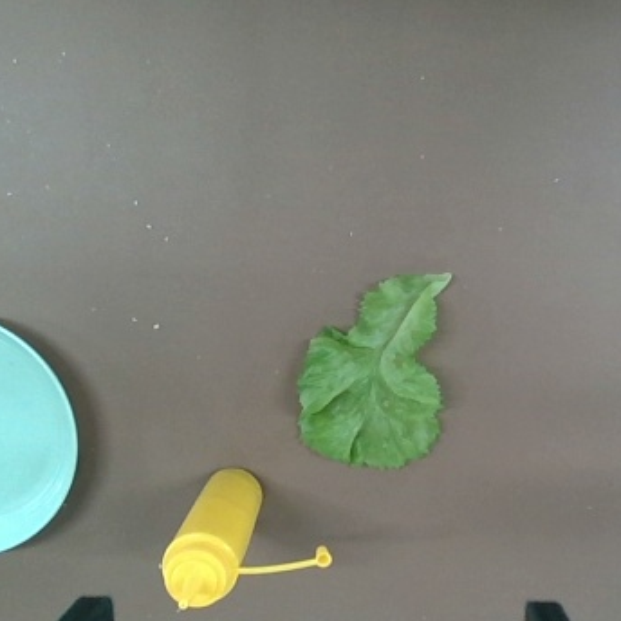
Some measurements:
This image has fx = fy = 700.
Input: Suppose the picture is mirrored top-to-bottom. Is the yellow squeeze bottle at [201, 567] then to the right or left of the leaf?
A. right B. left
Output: B.
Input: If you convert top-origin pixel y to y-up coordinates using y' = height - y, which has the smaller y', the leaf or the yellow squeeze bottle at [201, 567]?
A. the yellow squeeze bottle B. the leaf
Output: A.
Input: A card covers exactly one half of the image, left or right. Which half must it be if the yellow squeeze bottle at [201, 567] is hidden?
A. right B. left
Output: B.
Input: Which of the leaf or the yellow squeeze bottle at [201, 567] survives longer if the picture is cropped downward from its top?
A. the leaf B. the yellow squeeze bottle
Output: B.
